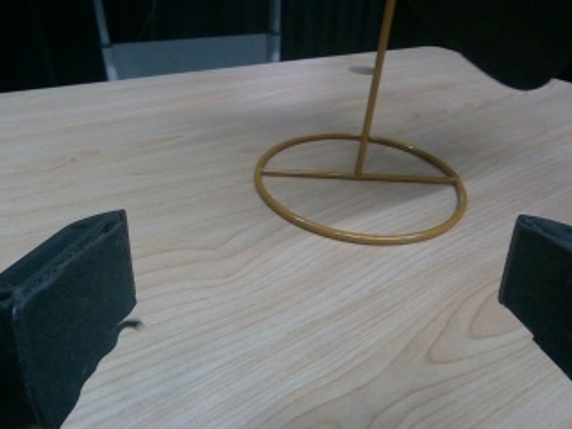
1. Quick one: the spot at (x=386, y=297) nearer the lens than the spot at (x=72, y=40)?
yes
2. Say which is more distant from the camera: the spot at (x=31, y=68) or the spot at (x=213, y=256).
spot at (x=31, y=68)
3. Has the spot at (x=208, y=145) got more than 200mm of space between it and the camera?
yes
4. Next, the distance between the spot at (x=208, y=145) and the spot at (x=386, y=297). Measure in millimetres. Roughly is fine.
212
